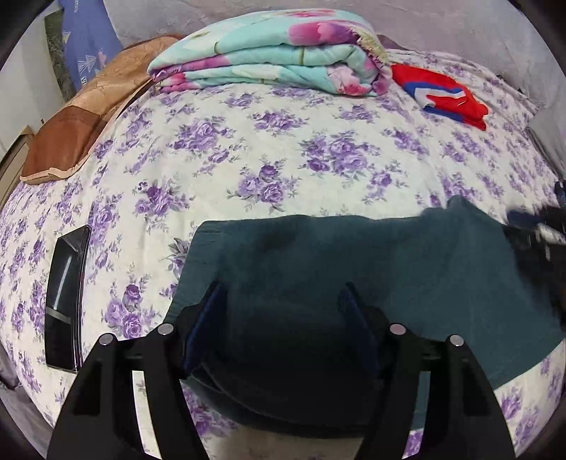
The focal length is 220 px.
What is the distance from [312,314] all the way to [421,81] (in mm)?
524

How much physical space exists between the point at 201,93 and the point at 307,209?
0.931 ft

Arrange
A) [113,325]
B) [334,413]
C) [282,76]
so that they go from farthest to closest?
[282,76], [113,325], [334,413]

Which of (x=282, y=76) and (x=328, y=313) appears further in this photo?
(x=282, y=76)

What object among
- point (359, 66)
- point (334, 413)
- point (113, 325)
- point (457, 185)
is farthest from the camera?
point (359, 66)

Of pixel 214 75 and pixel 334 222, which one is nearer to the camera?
pixel 334 222

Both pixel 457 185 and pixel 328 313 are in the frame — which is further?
pixel 457 185

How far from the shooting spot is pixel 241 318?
0.345ft

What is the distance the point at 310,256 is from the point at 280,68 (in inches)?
12.17

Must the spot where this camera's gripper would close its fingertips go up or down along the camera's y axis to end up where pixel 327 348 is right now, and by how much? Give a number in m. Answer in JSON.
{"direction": "down", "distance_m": 0.025}

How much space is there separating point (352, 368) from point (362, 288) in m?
0.045

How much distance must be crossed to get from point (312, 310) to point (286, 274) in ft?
0.078

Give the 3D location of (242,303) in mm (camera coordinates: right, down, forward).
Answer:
(-21, 37, 108)

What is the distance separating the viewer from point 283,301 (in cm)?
11.0

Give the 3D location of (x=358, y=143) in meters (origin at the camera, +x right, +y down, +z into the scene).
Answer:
(0.081, -0.093, 0.205)

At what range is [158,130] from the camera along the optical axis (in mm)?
237

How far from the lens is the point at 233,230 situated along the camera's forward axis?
12.4 centimetres

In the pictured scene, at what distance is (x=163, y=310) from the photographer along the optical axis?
5.10 inches

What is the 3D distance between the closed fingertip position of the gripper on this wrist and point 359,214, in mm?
86

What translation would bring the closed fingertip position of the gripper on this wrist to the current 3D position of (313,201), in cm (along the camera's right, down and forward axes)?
(2.7, -6.0, 4.5)

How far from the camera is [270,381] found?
0.091 metres

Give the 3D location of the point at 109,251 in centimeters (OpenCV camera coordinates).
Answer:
(-15.7, 1.7, 15.3)

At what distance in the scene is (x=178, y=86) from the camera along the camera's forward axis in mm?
308

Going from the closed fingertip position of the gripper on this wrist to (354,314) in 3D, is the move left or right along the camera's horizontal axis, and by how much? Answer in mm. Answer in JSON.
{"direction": "right", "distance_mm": 33}

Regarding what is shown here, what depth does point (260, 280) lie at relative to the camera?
4.48 inches

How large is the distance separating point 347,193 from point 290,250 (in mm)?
86

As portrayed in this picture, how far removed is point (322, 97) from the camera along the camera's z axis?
269 millimetres
